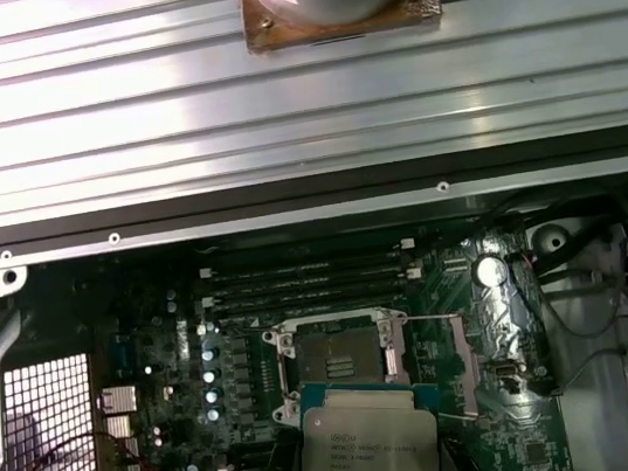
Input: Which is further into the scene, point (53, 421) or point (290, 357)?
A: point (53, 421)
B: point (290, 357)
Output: B: point (290, 357)
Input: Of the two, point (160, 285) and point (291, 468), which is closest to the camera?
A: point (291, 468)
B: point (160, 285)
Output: A: point (291, 468)
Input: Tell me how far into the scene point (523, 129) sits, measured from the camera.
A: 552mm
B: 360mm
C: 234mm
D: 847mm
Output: B: 360mm
